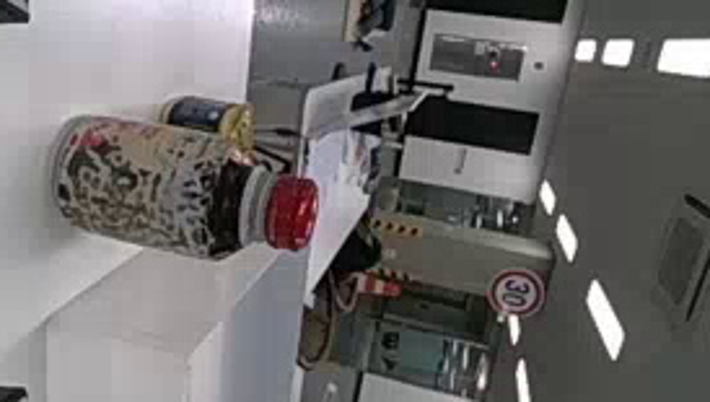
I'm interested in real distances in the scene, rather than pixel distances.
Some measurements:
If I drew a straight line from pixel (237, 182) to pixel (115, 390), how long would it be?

Approximately 13.4 centimeters

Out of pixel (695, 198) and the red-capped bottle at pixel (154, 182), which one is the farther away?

Pixel (695, 198)

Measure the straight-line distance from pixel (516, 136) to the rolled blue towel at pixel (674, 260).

No rolled blue towel visible

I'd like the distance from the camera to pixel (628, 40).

Approximately 665.4 centimeters

